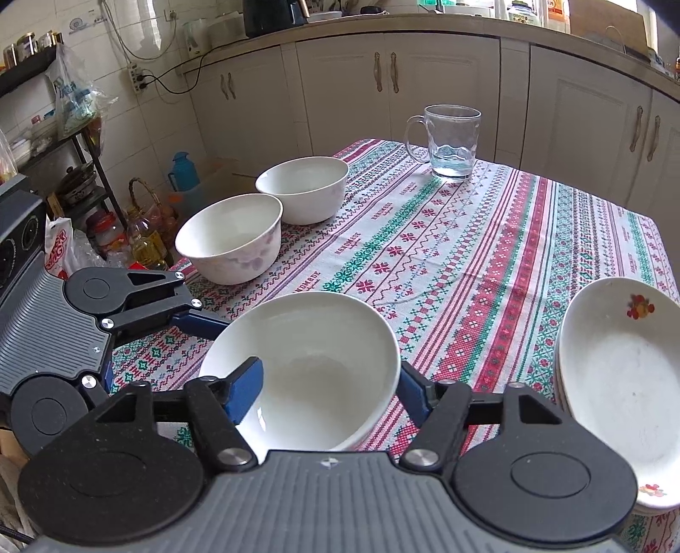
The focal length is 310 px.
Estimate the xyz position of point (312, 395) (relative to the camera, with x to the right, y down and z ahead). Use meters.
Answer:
(-0.009, 0.055, 0.166)

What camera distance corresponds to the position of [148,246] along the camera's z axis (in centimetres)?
105.9

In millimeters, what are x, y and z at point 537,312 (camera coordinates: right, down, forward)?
(173, 15, 224)

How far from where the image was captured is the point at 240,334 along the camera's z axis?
0.568 feet

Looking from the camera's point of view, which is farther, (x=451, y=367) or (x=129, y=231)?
(x=129, y=231)

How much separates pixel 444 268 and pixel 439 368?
0.11 meters

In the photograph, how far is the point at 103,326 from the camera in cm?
13.7

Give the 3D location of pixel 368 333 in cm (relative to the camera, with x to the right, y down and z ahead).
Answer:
(2.0, 2.0, 16.1)

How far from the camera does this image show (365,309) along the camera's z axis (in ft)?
0.53

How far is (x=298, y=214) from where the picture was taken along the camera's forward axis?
13.04 inches

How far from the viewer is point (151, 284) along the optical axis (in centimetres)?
18.1

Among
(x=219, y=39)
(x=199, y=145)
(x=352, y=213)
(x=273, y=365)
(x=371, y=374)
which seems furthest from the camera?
(x=199, y=145)

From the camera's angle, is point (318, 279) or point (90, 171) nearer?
point (318, 279)

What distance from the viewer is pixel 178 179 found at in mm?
1433

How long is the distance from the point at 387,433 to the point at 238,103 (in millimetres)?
1570

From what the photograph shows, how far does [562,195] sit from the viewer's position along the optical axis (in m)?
0.35

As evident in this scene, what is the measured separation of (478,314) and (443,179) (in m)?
0.25

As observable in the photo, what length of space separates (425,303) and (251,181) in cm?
156.4

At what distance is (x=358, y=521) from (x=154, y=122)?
1.85m

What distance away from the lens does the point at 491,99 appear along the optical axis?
0.71m

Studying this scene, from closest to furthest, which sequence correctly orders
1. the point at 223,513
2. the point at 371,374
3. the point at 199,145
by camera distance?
the point at 223,513, the point at 371,374, the point at 199,145

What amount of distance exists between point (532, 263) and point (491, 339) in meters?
0.11

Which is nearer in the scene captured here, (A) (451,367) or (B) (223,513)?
(B) (223,513)
